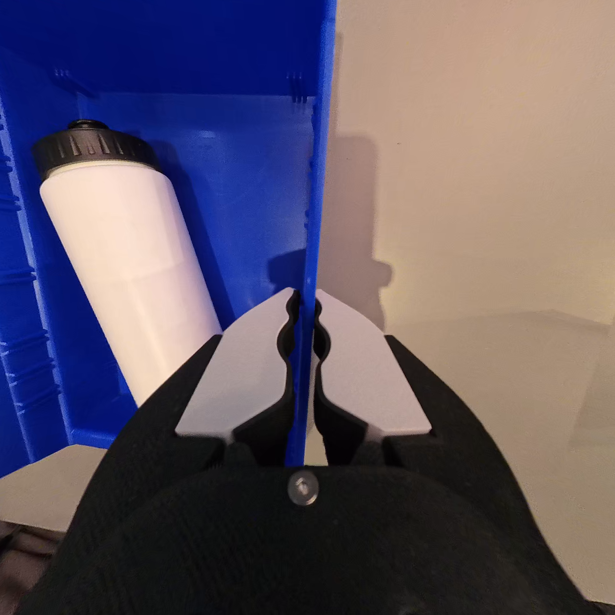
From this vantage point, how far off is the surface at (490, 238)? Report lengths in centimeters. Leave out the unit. 18.9
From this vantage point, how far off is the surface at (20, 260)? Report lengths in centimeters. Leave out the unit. 17.4
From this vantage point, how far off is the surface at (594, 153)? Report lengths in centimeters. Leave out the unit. 16.8
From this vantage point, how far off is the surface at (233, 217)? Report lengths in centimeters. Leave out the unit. 20.0
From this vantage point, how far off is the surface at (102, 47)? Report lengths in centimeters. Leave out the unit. 14.9
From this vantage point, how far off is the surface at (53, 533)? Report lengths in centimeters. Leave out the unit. 38.0
